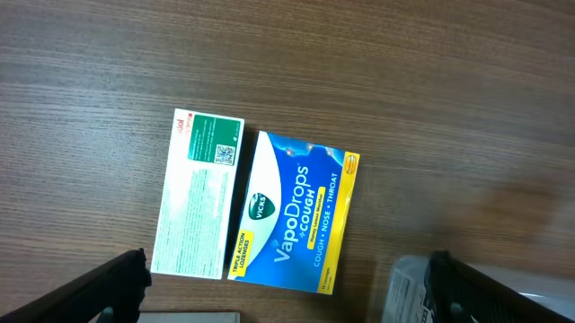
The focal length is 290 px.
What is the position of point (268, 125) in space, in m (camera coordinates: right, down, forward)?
(-0.016, -0.031, 0.246)

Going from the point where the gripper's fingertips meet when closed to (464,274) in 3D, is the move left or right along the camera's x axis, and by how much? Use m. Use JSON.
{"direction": "right", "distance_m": 0.047}

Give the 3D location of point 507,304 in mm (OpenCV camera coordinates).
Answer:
(47, 30, 62)

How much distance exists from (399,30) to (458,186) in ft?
0.51

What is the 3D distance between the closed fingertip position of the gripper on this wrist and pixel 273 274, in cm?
12.9

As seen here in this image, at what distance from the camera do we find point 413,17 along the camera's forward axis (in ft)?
0.89

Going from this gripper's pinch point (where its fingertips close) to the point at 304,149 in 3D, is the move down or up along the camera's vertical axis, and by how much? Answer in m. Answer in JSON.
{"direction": "up", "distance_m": 0.044}

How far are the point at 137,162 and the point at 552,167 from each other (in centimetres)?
38.7

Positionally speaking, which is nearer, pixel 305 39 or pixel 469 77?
pixel 305 39

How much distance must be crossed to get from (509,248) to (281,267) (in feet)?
0.74

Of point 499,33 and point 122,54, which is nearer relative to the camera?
point 122,54

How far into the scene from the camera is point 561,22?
0.29m

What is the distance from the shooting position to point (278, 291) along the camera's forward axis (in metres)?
0.24

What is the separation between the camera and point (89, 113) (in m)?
0.23

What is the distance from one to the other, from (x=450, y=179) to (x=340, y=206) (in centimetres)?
12.1

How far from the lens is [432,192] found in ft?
0.87

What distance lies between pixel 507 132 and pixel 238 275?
28.2 centimetres

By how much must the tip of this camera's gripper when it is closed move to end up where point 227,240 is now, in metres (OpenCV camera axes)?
(-0.044, 0.025, 0.126)

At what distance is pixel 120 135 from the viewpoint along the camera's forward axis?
0.749ft

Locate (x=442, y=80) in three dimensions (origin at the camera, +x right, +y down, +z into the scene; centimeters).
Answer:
(14.5, -7.7, 27.2)

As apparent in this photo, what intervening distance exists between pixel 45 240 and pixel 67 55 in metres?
0.14

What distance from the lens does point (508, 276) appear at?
0.27m

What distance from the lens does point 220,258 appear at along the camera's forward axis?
0.21 metres

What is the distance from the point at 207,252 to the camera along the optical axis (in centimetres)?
21.0

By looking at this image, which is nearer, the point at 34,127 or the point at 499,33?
the point at 34,127
